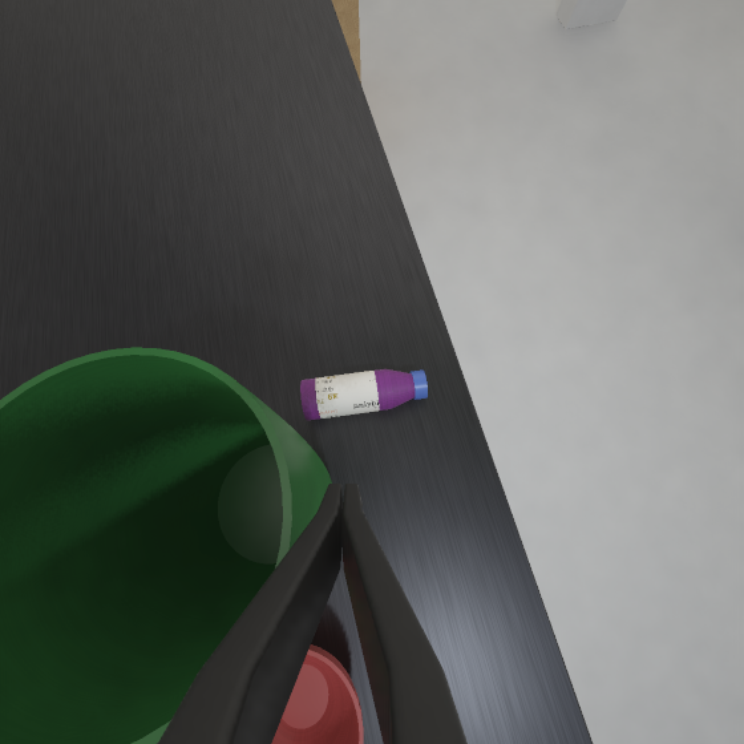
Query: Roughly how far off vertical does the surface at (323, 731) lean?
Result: 44°
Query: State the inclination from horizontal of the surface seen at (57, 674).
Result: 89°
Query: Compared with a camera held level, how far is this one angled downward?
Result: 72°
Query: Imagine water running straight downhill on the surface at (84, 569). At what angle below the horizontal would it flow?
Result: 88°
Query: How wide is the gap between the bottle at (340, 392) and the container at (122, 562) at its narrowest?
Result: 2.3 cm
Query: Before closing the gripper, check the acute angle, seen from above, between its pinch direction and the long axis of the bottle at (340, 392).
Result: 7°
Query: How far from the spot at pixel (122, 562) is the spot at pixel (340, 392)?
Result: 20.4 cm
